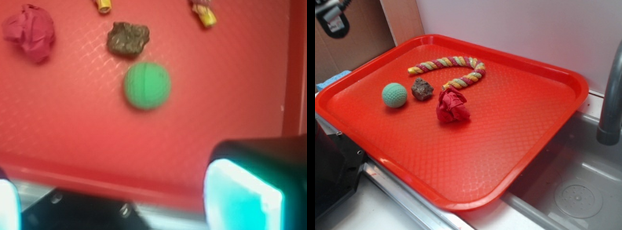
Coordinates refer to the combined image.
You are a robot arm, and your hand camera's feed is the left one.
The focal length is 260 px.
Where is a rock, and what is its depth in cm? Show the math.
Position in the image: (128, 39)
Endpoints: (107, 37), (146, 44)
Size in the image = √((146 − 107)² + (44 − 37)²) = 40 px
True size ≈ 3.4 cm
Distance from the camera = focal length × true size ÷ size in the image = 260 × 3.4 ÷ 40 = 22.1 cm
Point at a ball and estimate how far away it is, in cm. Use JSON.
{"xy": [148, 86], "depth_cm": 20.6}
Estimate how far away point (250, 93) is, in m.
0.245
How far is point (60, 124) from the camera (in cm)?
23.3
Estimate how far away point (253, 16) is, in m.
0.256
